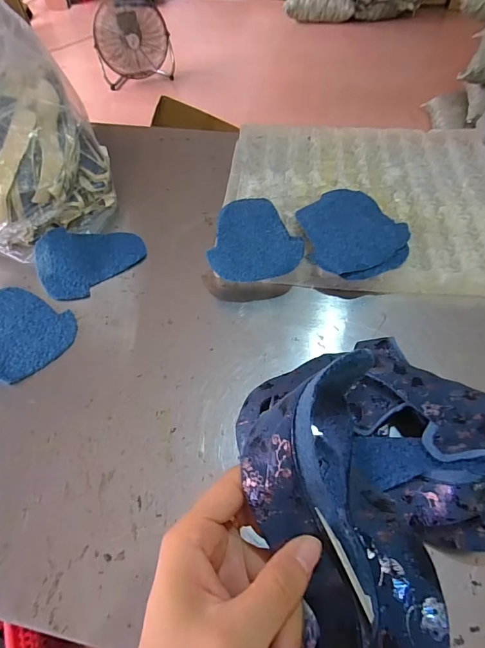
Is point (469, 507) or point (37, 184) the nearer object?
point (469, 507)

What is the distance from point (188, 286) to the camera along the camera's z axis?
1.798 ft

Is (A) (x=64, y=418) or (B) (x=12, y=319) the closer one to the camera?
(A) (x=64, y=418)

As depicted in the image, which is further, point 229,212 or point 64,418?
point 229,212

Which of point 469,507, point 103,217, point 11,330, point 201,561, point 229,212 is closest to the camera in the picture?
point 201,561

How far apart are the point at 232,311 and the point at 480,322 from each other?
0.327 meters

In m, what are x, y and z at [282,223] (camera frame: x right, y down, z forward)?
(0.060, -0.149, 0.568)

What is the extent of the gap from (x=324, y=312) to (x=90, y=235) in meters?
0.376

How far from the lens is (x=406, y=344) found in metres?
0.482

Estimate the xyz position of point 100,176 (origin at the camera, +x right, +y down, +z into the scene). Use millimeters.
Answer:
(-235, -243, 632)

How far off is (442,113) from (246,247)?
2527mm

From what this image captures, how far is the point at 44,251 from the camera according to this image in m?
0.571

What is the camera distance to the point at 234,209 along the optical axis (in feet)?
1.913

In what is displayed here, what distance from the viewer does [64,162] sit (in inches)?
22.65

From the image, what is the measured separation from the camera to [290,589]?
0.528ft

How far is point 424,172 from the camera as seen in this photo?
2.193 ft

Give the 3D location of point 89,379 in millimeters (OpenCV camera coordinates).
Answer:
(-187, 67, 467)

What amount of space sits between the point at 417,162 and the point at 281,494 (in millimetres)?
693

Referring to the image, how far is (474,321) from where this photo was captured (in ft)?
1.650

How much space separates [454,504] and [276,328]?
0.267 meters

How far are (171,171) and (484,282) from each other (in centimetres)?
55.8

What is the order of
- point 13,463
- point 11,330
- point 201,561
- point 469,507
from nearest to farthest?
point 201,561
point 469,507
point 13,463
point 11,330

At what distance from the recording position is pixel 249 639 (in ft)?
0.487
